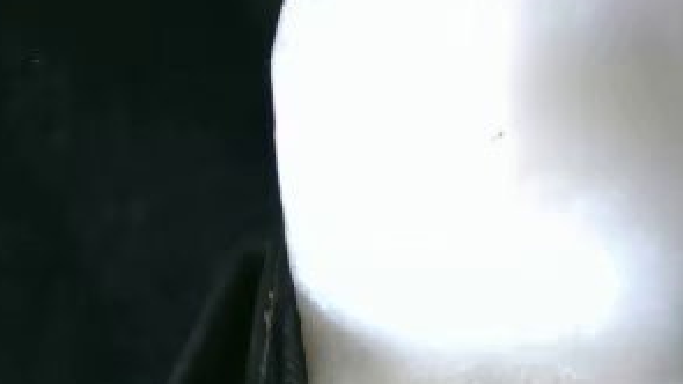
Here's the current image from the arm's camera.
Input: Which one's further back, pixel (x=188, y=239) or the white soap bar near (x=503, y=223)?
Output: pixel (x=188, y=239)
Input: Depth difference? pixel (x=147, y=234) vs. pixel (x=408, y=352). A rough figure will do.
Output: 38 mm
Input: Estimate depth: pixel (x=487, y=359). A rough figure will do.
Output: 103 mm
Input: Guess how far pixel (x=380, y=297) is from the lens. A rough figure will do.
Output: 103 mm
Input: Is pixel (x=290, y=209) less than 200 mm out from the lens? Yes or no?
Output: yes
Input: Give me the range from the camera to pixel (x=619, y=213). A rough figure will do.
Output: 95 mm
